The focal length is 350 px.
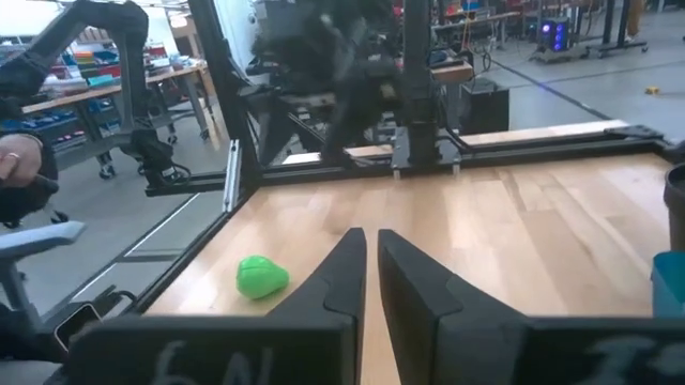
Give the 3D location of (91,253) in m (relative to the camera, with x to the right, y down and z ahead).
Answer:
(-1.816, 0.461, 2.500)

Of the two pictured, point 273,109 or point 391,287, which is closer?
point 391,287

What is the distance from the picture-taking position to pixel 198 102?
188.17 inches

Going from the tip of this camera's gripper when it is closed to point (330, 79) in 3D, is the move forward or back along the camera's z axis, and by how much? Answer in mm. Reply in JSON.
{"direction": "forward", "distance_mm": 227}

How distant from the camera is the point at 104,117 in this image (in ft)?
11.801

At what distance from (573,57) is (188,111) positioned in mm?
5659

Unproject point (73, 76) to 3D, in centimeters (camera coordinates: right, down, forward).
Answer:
(-265.6, -113.5, 340.3)

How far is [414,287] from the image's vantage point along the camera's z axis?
0.243ft

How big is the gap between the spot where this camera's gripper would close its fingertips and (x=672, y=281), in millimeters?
300

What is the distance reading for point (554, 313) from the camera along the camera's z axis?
32.0cm

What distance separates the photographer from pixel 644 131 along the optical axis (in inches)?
23.85

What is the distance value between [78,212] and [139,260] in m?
1.633

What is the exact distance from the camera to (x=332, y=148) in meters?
0.316

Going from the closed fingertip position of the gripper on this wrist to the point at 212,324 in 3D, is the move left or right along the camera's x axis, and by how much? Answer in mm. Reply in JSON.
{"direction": "left", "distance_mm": 23}

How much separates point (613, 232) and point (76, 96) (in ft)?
13.237

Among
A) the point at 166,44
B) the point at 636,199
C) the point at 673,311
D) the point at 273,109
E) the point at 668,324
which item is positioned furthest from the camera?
the point at 166,44

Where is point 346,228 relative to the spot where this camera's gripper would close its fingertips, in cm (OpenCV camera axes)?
(-0.2, 3.9, 42.2)

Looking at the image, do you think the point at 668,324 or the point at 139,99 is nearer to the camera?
the point at 668,324

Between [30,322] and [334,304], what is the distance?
451mm

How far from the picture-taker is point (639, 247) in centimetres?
37.7

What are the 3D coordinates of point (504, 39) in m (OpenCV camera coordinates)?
(2.314, -2.145, 4.858)

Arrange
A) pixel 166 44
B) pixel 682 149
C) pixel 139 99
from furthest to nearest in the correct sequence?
pixel 166 44 > pixel 139 99 > pixel 682 149

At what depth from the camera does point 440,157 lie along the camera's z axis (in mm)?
658

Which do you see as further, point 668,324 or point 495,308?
point 495,308

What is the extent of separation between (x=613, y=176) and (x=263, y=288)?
0.538 metres

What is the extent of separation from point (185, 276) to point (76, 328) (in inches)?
5.73

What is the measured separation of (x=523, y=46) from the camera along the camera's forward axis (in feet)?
16.095
